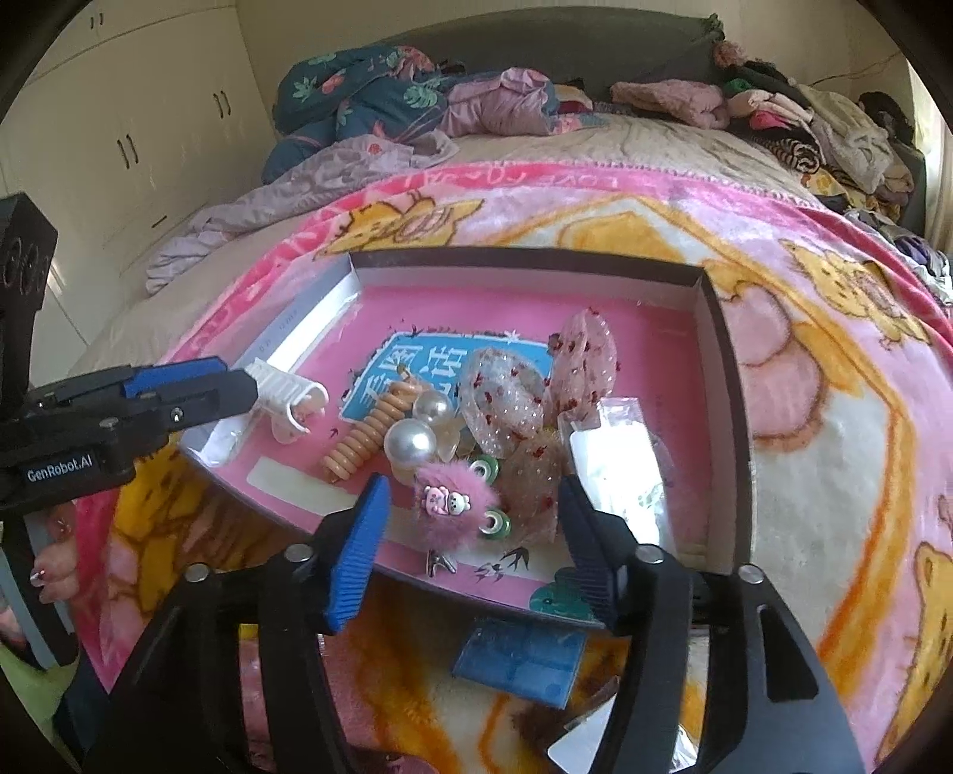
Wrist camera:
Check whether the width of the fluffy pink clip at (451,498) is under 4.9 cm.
Yes

